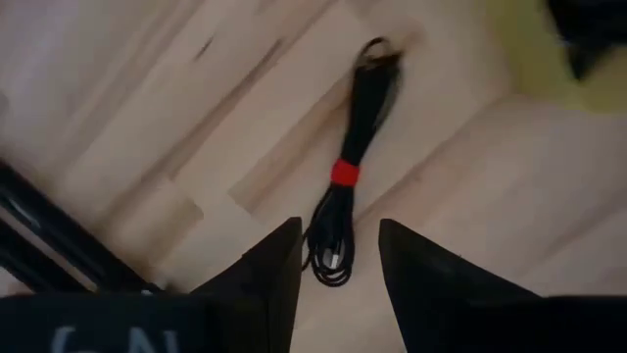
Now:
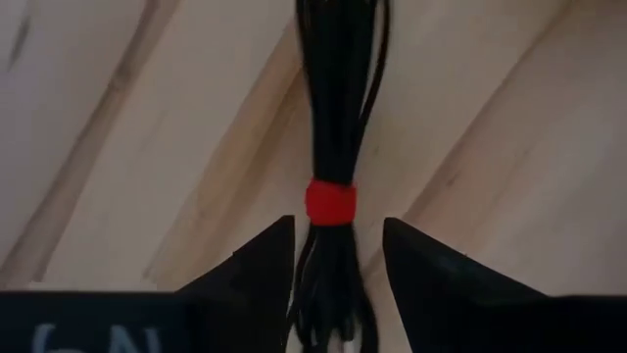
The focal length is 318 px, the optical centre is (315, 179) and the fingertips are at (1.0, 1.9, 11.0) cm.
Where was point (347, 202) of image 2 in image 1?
[353, 174]
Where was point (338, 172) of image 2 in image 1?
[353, 158]
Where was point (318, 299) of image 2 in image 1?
[325, 227]
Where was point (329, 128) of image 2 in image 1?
[353, 135]
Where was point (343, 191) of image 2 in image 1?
[352, 168]
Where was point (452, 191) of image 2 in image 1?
[419, 184]
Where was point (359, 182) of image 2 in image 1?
[363, 165]
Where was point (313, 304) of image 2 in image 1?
[321, 229]
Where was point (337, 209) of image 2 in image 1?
[347, 177]
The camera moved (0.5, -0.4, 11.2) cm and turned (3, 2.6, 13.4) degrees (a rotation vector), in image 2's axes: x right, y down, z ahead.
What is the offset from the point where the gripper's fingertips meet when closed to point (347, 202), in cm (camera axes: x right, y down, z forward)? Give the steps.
Match in image 1: (353, 174)
Lens distortion: small, but the parallax is too slight for a reliable depth
Estimated depth ~ 13.5 cm
Right of the camera = (x - centre x) * depth / focal length = (347 - 315) * 13.5 / 318 = 1.4 cm
Down from the camera = (y - centre y) * depth / focal length = (202 - 179) * 13.5 / 318 = 1.0 cm
Offset = (right, down, depth) - fingertips = (1.4, 1.0, 13.5) - (1.0, 1.9, 11.0) = (0.4, -0.9, 2.5) cm
Would closing now pinch that exact spot? no
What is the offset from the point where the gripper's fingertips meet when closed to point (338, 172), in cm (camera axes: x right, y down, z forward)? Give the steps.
Match in image 1: (353, 158)
Lens distortion: small
With the camera's turn undone = (353, 158) rotated by (-3, -2.6, -13.4) degrees = (335, 168)
Parallax in y = 168 - 172 = -4 px, too small to triangulate
Estimated depth ~ 13.1 cm
Right of the camera = (x - centre x) * depth / focal length = (338 - 315) * 13.1 / 318 = 0.9 cm
Down from the camera = (y - centre y) * depth / focal length = (172 - 179) * 13.1 / 318 = -0.3 cm
Offset = (right, down, depth) - fingertips = (0.9, -0.3, 13.1) - (1.0, 1.9, 11.0) = (-0.1, -2.2, 2.1) cm
Would closing now pinch that exact spot? no
